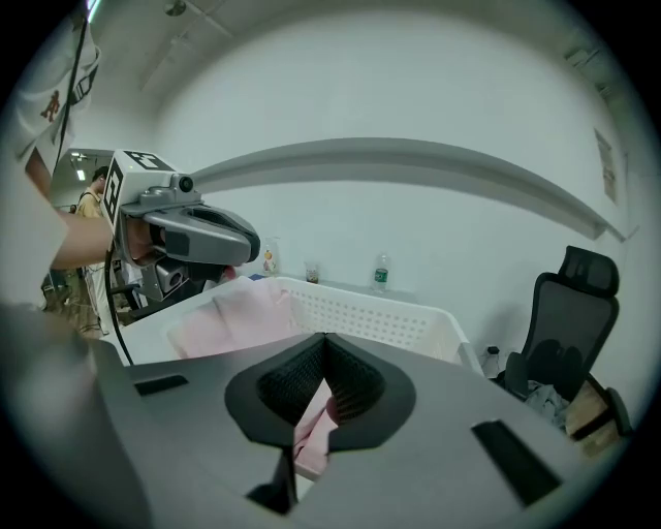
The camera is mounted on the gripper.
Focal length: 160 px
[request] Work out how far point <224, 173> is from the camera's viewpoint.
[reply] The depth is 98 centimetres.
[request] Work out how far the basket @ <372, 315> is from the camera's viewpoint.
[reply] The depth is 27 centimetres.
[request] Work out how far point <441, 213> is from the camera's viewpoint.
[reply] The depth is 65 centimetres.
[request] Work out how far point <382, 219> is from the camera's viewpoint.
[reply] The depth is 75 centimetres.
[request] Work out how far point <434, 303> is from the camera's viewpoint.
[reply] The depth is 75 centimetres.
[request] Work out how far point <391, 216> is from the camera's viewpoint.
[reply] The depth is 73 centimetres.
